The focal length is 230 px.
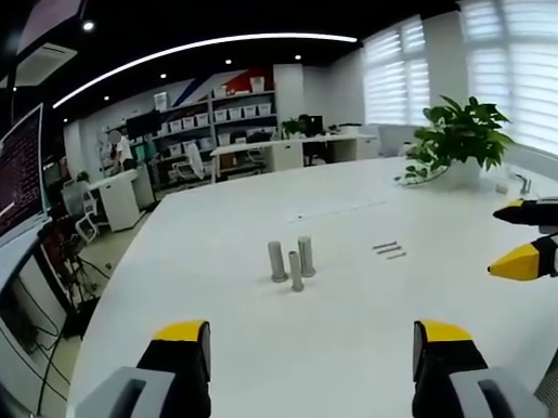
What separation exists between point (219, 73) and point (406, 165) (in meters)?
5.52

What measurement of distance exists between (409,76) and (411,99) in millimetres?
396

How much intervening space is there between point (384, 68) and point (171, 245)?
14.257ft

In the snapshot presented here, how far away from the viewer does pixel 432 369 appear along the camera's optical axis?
2.23 inches

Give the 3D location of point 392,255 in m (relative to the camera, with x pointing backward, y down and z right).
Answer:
(-0.370, 0.082, 0.203)

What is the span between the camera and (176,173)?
14.019 feet

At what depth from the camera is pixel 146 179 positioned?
351.1 centimetres

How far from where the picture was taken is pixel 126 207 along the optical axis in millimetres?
2901

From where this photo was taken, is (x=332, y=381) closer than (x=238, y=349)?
Yes

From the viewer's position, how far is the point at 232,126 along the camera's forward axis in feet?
16.93

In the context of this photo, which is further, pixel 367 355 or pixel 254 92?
pixel 254 92

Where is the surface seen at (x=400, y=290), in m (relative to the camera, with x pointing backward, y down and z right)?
(-0.284, 0.118, 0.174)

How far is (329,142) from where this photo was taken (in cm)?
402.9

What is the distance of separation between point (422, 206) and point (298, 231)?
14.24 inches

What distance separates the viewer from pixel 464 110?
60.3 centimetres

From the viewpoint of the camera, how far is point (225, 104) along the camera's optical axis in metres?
5.04

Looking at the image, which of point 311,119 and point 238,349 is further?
point 311,119

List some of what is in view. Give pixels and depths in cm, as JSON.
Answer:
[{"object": "table", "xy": [388, 249], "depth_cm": 38.8}]
